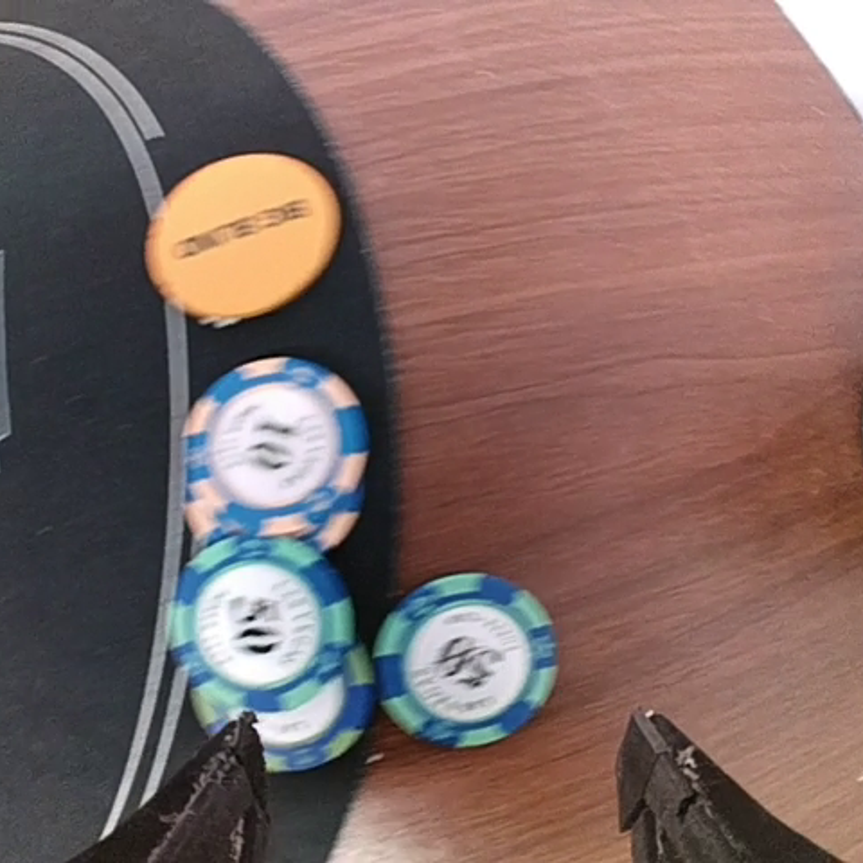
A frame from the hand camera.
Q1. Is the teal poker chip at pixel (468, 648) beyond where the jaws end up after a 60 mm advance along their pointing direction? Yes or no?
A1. No.

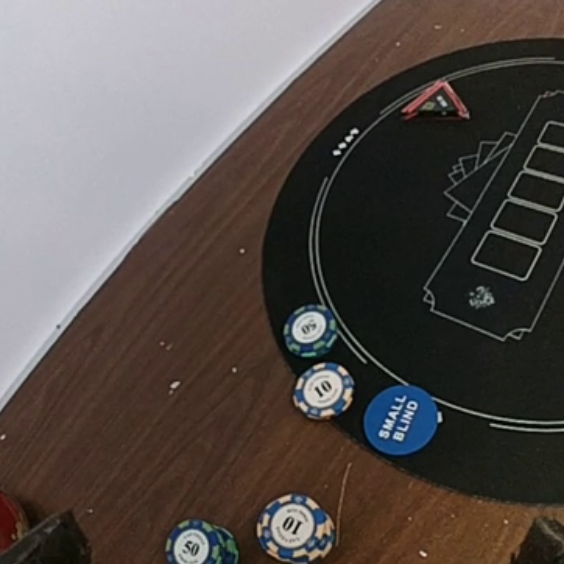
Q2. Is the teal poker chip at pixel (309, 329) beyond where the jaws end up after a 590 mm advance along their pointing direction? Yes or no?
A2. No.

